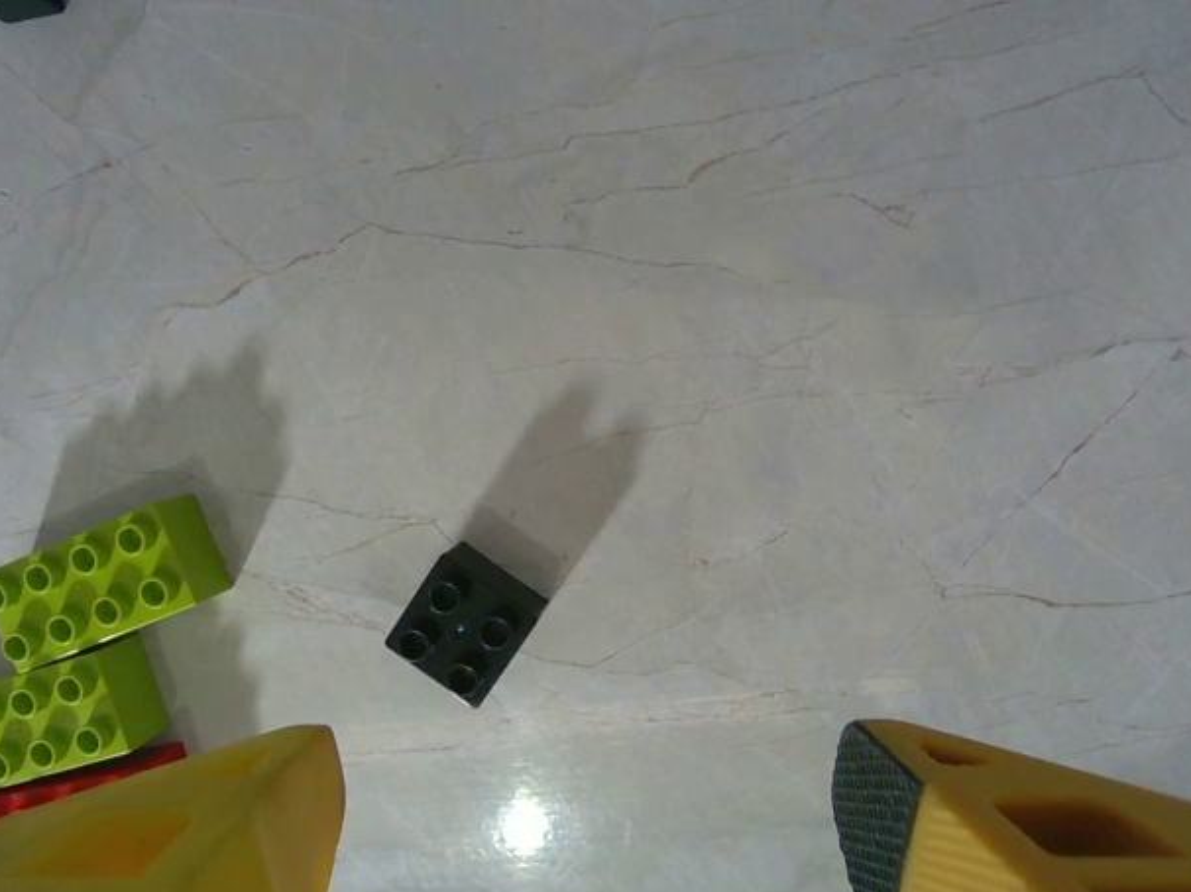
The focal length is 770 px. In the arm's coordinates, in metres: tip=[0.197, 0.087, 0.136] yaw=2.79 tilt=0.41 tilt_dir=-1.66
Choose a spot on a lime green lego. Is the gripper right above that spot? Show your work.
Lime green lego: at (124, 574)
Spot straight below the gripper: (636, 568)
Offset right in the picture ≈ -0.146 m
Offset up in the picture ≈ 0.000 m
Picture right, in the arm's axes = (cos(yaw), sin(yaw)) = (cos(2.79), sin(2.79)) = (-0.939, 0.344)
Picture up, in the arm's axes = (-sin(yaw), cos(yaw)) = (-0.344, -0.939)
Move = offset right * picture right + offset up * picture up = -0.146 * (-0.939, 0.344) + 0.000 * (-0.344, -0.939) = (0.137, -0.050) m
New position = tip + move = (0.197, 0.087) + (0.137, -0.050) = (0.334, 0.037) m
Distance to move = sqrt(0.137^2 + (-0.050)^2) = 0.146 m
Lined up (within 0.02 m)? 0.146 >= 0.02, so no
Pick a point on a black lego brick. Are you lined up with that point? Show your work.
Black lego brick: at (470, 617)
Spot straight below the gripper: (636, 568)
Offset right in the picture ≈ -0.044 m
Offset up in the picture ≈ -0.011 m
Picture right, in the arm's axes = (cos(yaw), sin(yaw)) = (cos(2.79), sin(2.79)) = (-0.939, 0.344)
Picture up, in the arm's axes = (-sin(yaw), cos(yaw)) = (-0.344, -0.939)
Move = offset right * picture right + offset up * picture up = -0.044 * (-0.939, 0.344) + (-0.011) * (-0.344, -0.939) = (0.045, -0.005) m
New position = tip + move = (0.197, 0.087) + (0.045, -0.005) = (0.242, 0.082) m
Distance to move = sqrt(0.045^2 + (-0.005)^2) = 0.045 m
Lined up (within 0.02 m)? 0.045 >= 0.02, so no
